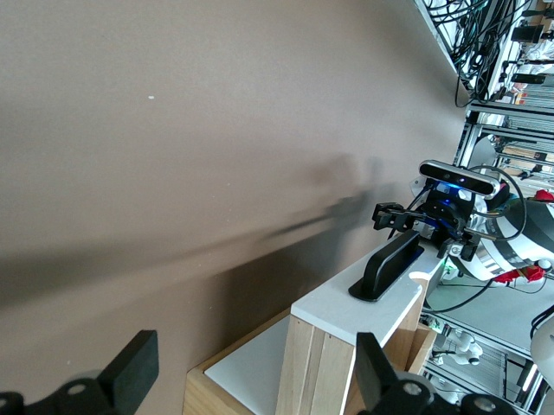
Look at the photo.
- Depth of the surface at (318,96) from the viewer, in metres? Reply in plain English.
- The surface at (318,96) lies at roughly 0.441 m from the camera.
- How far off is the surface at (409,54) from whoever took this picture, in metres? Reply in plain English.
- The surface at (409,54) lies at roughly 0.660 m from the camera.
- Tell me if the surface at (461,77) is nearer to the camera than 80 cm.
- No
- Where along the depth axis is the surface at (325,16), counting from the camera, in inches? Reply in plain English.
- The surface at (325,16) has a depth from the camera of 15.7 in.
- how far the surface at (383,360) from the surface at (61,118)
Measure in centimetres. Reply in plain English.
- Measured point to point, the surface at (383,360) and the surface at (61,118) are 22.4 cm apart.
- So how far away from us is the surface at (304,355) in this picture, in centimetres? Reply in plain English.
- The surface at (304,355) has a depth from the camera of 29.3 cm.
